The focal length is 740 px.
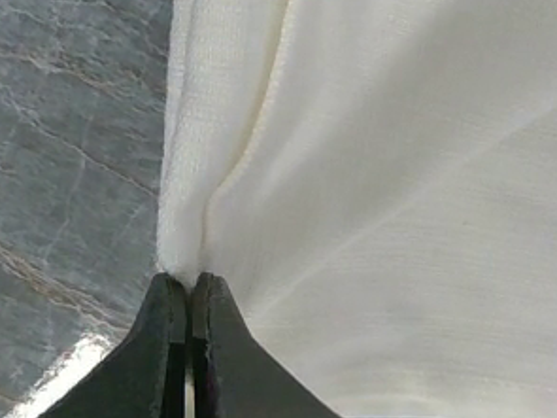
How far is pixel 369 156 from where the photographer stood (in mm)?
171

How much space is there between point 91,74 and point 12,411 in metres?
0.110

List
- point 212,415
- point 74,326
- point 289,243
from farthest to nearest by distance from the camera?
point 74,326
point 289,243
point 212,415

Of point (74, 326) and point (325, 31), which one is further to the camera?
point (74, 326)

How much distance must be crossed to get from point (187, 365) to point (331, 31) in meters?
0.083

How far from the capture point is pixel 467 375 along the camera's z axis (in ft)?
0.665

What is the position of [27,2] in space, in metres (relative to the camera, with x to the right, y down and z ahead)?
(-0.058, -0.047, 0.163)

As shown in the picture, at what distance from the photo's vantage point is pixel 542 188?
7.04 inches

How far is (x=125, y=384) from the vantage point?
89 millimetres

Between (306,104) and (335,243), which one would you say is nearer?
(306,104)

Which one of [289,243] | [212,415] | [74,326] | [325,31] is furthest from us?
[74,326]

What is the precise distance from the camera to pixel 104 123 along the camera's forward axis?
6.93 inches

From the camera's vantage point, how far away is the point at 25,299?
0.199m

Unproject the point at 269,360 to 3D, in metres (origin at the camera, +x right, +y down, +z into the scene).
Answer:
(-0.001, 0.020, 0.100)

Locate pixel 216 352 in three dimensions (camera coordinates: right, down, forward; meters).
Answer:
(-0.009, 0.020, 0.101)

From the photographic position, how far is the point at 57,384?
0.212 metres

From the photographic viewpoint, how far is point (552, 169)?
177 millimetres

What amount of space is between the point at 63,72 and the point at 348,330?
0.097 meters

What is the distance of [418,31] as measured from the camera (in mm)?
160

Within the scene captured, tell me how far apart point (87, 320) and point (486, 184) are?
11.0 centimetres

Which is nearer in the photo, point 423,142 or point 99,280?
point 423,142

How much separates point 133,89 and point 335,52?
4.8 centimetres
